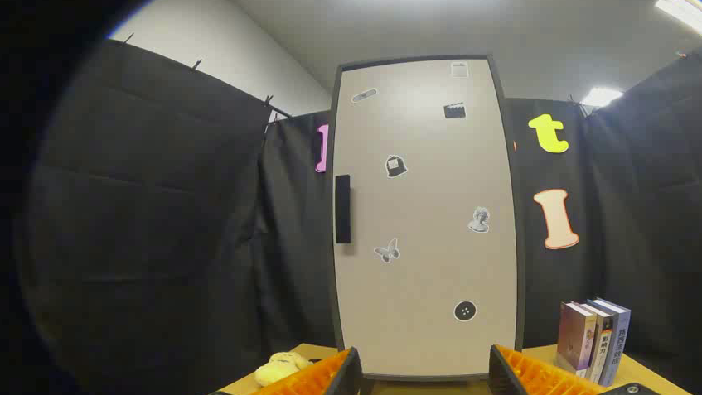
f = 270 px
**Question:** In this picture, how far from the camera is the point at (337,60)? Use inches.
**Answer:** approximately 106.0 in

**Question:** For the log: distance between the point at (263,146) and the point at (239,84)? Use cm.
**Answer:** approximately 75.1 cm

